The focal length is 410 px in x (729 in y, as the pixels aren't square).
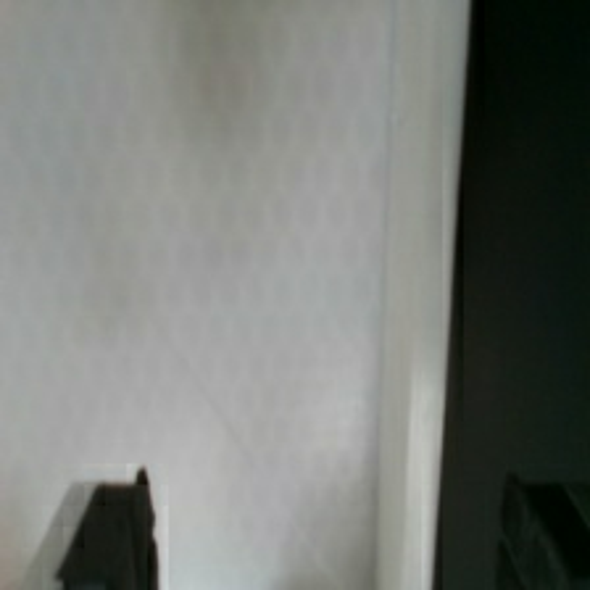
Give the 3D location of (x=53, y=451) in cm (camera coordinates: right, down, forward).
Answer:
(-6.6, 2.5, 11.3)

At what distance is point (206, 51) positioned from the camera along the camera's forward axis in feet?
0.314

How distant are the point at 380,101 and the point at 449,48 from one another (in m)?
0.017

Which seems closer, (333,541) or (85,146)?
(85,146)

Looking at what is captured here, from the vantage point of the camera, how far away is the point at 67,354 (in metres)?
0.108

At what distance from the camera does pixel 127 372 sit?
0.110 metres

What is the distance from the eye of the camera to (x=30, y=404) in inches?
4.34

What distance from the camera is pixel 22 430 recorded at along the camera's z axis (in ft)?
0.366

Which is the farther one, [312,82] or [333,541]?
[333,541]

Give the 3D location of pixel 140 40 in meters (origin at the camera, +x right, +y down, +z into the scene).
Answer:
(-0.036, -0.032, 0.095)

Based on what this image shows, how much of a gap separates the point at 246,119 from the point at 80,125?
0.127ft

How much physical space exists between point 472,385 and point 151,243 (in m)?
0.088

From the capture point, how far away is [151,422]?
113 millimetres

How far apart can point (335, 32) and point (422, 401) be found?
60 millimetres

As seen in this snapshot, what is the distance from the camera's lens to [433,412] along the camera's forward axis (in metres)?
0.116

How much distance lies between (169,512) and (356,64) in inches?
3.33

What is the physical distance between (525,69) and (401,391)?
0.176 feet

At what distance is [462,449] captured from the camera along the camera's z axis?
119 mm

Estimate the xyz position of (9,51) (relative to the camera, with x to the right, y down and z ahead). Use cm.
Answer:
(-6.6, -3.0, 9.4)

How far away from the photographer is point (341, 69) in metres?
0.097

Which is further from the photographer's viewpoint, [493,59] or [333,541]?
[333,541]
